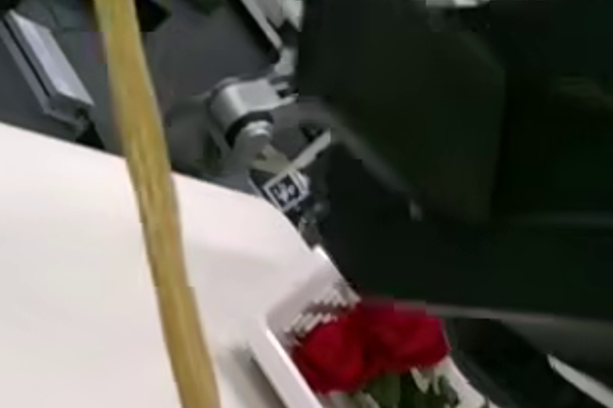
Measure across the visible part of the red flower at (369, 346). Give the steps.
True span ≈ 6.8 cm
Edge pixels: (356, 306), (378, 374)
Span in the image = √((378 - 356)² + (374 - 306)²) = 71 px
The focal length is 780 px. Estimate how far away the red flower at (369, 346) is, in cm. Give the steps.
Distance from the camera = focal length × true span / span in the image = 780 × 6.8 / 71 = 74.7 cm
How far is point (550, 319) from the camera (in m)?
0.153
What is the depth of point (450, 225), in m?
0.159
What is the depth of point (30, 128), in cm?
234.6
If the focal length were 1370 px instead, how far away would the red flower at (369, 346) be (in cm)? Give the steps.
Distance from the camera = focal length × true span / span in the image = 1370 × 6.8 / 71 = 131.2 cm
